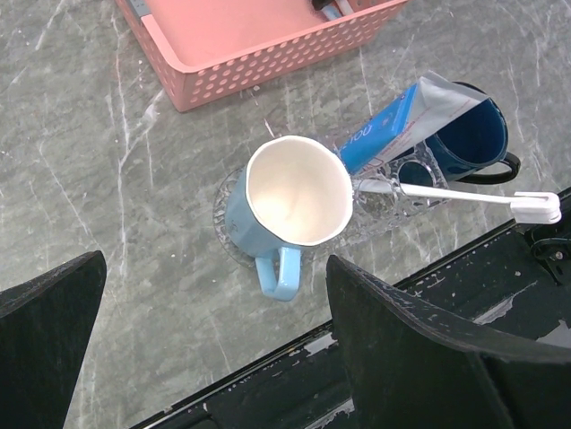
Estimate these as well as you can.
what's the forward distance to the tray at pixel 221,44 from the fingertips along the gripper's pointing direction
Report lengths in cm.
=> 34.4 cm more.
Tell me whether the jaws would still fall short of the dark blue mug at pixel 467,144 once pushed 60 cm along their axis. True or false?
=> False
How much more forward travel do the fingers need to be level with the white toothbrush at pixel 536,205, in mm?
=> Approximately 103 mm.
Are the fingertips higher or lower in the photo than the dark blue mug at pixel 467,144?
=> In the photo, the fingertips appear lower than the dark blue mug at pixel 467,144.
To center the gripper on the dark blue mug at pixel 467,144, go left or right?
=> The dark blue mug at pixel 467,144? right.
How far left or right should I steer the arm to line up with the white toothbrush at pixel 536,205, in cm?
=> From here, 22.7 cm right.
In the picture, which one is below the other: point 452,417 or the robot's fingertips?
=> In the picture, point 452,417 is below the robot's fingertips.
